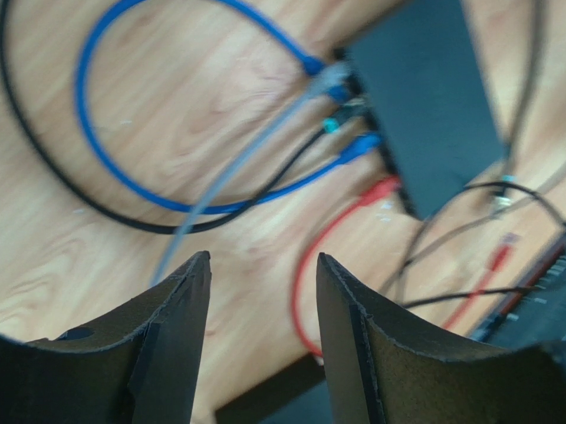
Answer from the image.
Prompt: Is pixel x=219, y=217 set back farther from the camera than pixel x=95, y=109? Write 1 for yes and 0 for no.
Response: 1

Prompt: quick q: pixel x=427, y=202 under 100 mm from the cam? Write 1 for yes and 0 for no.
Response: 0

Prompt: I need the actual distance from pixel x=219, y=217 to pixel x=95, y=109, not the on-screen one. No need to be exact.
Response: ~108 mm.

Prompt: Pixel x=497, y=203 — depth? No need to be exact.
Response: ~388 mm.

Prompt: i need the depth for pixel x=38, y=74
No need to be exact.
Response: ~212 mm.

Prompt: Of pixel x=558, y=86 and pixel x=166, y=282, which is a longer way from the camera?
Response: Pixel x=558, y=86.

